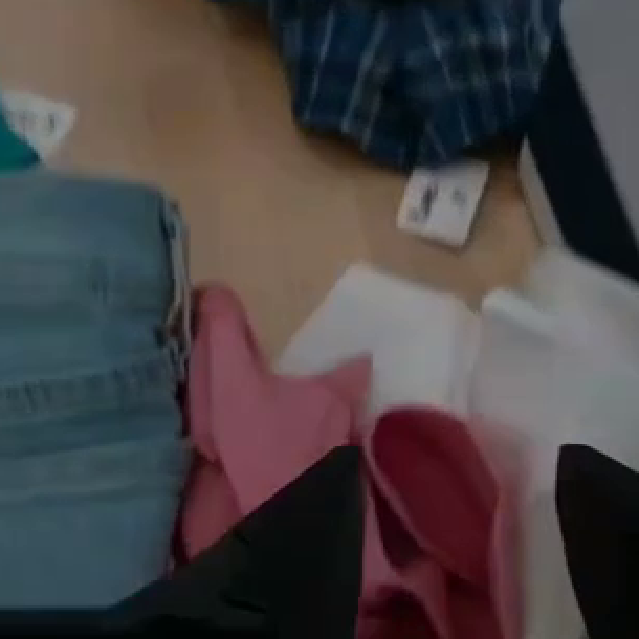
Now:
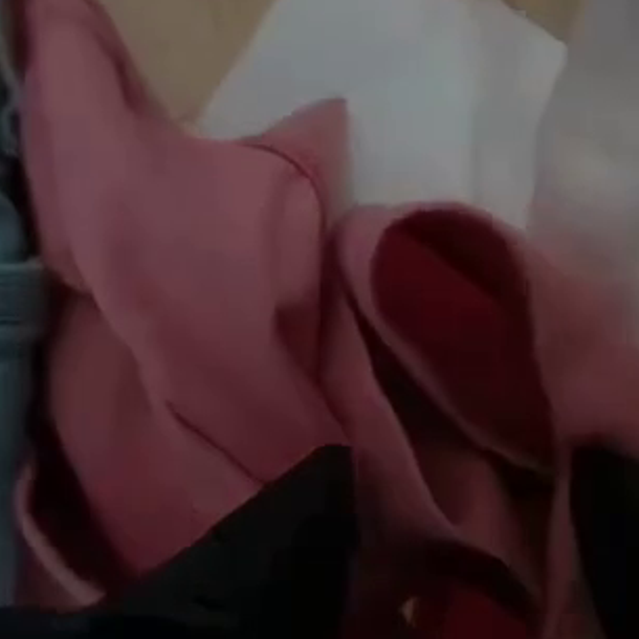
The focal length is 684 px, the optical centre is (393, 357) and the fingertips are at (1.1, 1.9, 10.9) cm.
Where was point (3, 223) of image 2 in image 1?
[173, 417]
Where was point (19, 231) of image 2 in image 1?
[181, 422]
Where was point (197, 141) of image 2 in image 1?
[286, 377]
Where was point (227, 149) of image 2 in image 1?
[312, 385]
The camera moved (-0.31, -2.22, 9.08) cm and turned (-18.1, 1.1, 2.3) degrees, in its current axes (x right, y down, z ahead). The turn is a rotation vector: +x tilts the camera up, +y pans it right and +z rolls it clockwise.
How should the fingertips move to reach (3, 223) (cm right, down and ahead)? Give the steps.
In image 1: (173, 417)
Lens distortion: small
With the camera's turn undone = (173, 417) rotated by (18.1, -1.1, -2.3) degrees = (152, 207)
Disparity in x = 152 - 3 = 149 px
Pixels from centre = 152 - 393 = -241 px
Depth = (focal length × move right - pixels from centre × move ahead) / disparity = (684 × (-0.31) - (-241) × 9.08) / 149 = (-212.04 - (-2188.28)) / 149 = 1976.24 / 149 = 13.3 cm
Right of the camera = (x - centre x) × depth / focal length = (3 - 393) × 13.3 / 684 = -7.6 cm
Down from the camera = (y - centre y) × depth / focal length = (223 - 357) × 13.3 / 684 = -2.6 cm
Offset = (right, down, depth) - fingertips = (-7.6, -2.6, 13.3) - (1.1, 1.9, 10.9) = (-8.7, -4.5, 2.4) cm
Would closing now pinch that exact spot? no
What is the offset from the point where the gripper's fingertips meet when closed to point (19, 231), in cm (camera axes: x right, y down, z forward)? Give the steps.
In image 1: (181, 422)
Lens distortion: small
With the camera's turn undone = (181, 422) rotated by (18.1, -1.1, -2.3) degrees = (161, 212)
Disparity in x = 161 - 19 = 142 px
Pixels from centre = 161 - 393 = -232 px
Depth = (focal length × move right - pixels from centre × move ahead) / disparity = (684 × (-0.31) - (-232) × 9.08) / 142 = (-212.04 - (-2106.56)) / 142 = 1894.52 / 142 = 13.3 cm
Right of the camera = (x - centre x) × depth / focal length = (19 - 393) × 13.3 / 684 = -7.3 cm
Down from the camera = (y - centre y) × depth / focal length = (231 - 357) × 13.3 / 684 = -2.5 cm
Offset = (right, down, depth) - fingertips = (-7.3, -2.5, 13.3) - (1.1, 1.9, 10.9) = (-8.4, -4.4, 2.4) cm
Would closing now pinch that exact spot? no
